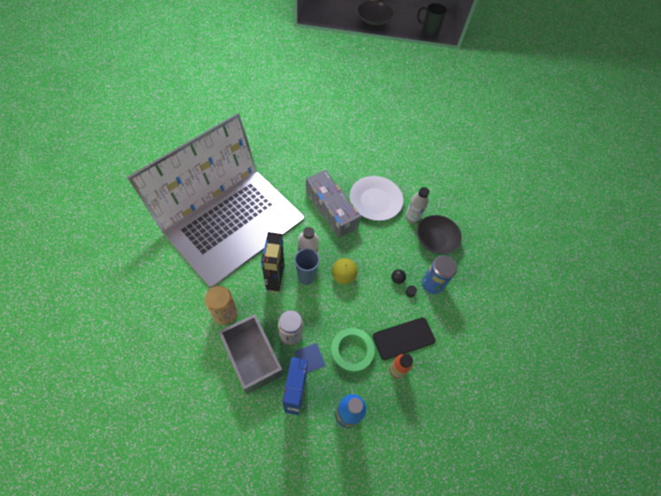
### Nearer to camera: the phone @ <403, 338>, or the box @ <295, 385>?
the box

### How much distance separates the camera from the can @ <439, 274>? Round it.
around 107 cm

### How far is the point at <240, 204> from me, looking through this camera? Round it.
around 126 cm

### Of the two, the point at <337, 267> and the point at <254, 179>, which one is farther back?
the point at <254, 179>

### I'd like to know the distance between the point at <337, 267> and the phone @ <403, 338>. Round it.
around 26 cm

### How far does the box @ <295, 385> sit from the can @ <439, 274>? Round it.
around 47 cm

